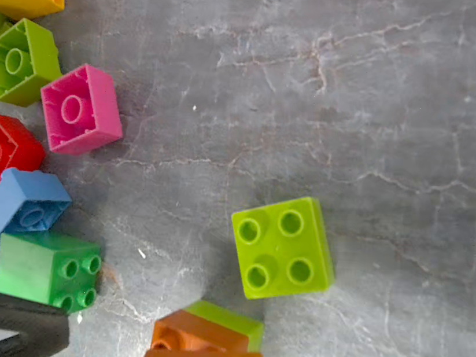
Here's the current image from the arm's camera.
To bring the orange brick at column 183, row 331 to the blue brick at column 29, row 199, should the robot move it toward the left or the right side of the image? Return JSON. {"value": "left"}
To place the orange brick at column 183, row 331 at the blue brick at column 29, row 199, would a person move it down or up in the picture? Return JSON. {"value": "up"}
To end up at the blue brick at column 29, row 199, should the lime square brick at column 284, row 254 be nudged left or right? Return JSON. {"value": "left"}
The gripper's maximum opening is 5.5 centimeters. Is the lime square brick at column 284, row 254 too wide to go between the fingers? Return JSON. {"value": false}
On the screen, to get to the orange brick at column 183, row 331, which vertical direction does the lime square brick at column 284, row 254 need to take? Return JSON. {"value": "down"}
